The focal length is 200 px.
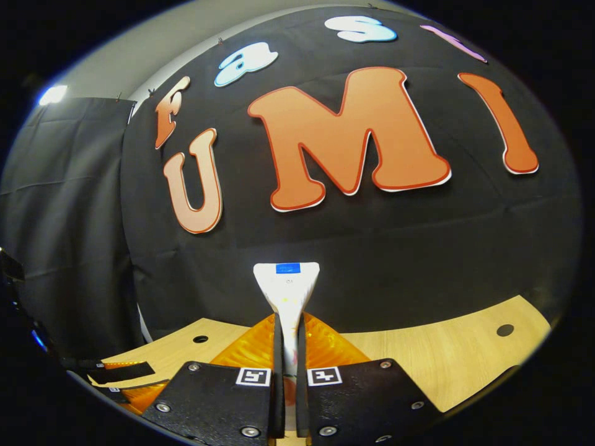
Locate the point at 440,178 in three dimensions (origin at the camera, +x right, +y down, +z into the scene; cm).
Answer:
(24.8, -8.9, 26.7)

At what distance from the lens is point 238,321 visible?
0.558 meters

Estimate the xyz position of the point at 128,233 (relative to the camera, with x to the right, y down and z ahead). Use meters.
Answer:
(-0.730, 0.043, 0.628)

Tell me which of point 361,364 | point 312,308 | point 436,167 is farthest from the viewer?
point 312,308

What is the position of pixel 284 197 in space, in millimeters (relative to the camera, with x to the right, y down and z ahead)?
(-25, -59, 402)

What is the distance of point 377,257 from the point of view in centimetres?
35.4

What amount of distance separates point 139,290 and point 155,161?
63.2cm

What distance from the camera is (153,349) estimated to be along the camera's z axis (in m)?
0.374

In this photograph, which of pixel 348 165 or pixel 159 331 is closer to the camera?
pixel 348 165

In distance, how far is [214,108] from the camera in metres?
0.443

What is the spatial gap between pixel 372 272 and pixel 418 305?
5.85 inches

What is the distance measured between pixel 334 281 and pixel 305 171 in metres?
0.263

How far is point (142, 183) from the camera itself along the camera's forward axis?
60.9cm

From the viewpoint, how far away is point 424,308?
13.03 inches

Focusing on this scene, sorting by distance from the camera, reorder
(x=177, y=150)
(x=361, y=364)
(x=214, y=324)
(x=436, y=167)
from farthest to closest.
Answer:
1. (x=214, y=324)
2. (x=177, y=150)
3. (x=436, y=167)
4. (x=361, y=364)

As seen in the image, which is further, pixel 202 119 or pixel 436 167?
pixel 202 119

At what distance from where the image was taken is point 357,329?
1.335 ft

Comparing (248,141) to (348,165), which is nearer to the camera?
(348,165)

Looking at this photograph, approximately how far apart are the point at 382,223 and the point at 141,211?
828 millimetres

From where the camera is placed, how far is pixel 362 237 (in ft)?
1.173

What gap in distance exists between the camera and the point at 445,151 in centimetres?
25.0

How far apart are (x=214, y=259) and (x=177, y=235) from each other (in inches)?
7.43

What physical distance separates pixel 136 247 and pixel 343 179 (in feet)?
2.727
